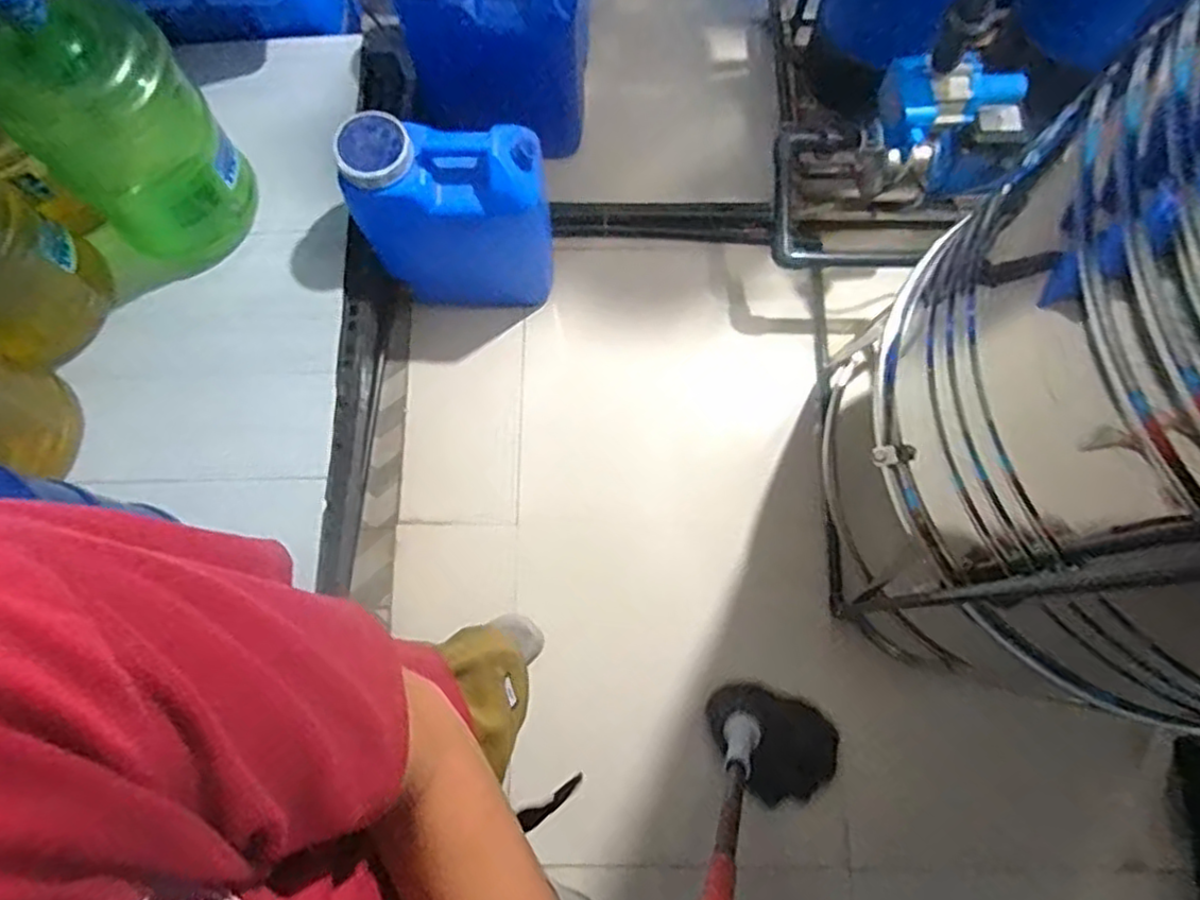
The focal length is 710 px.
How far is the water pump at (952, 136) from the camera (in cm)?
129.0
